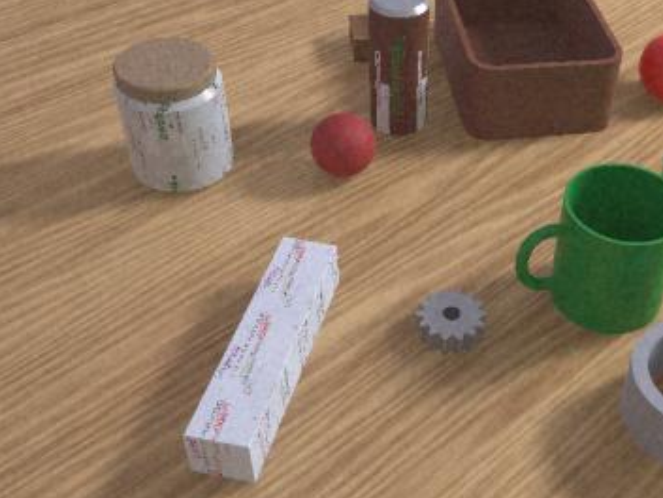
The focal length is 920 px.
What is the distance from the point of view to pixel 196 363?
687mm

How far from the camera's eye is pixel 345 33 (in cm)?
100.3

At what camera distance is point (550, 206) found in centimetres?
78.9

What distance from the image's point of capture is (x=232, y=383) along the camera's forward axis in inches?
24.48

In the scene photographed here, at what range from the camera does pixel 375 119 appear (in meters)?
0.864

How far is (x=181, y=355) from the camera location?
693mm

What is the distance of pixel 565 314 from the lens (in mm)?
695

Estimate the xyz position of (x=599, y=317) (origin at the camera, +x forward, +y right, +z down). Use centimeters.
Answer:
(67.2, 20.2, 5.3)

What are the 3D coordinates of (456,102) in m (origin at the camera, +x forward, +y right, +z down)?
(0.897, 0.123, -0.145)

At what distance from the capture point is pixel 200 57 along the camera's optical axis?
0.777 metres

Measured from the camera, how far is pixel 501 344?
2.236ft

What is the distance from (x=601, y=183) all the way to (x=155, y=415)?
36.6 centimetres

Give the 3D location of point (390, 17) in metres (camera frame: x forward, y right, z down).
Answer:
(0.777, 0.050, -0.196)
